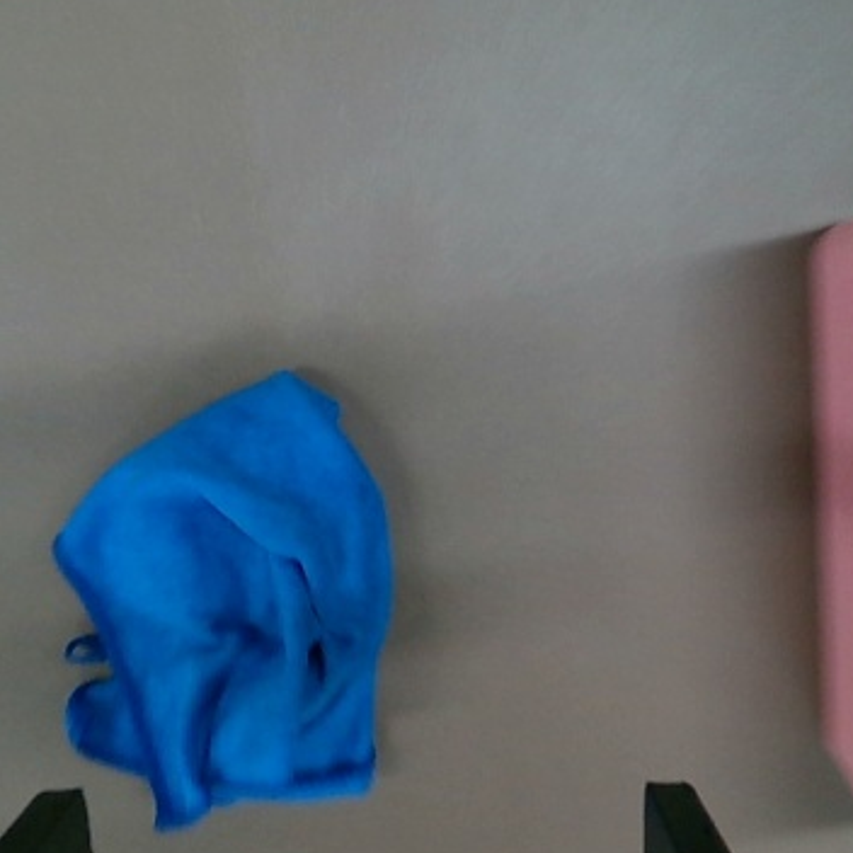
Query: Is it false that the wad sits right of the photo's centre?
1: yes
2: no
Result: 1
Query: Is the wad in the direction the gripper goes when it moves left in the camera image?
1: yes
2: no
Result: 1
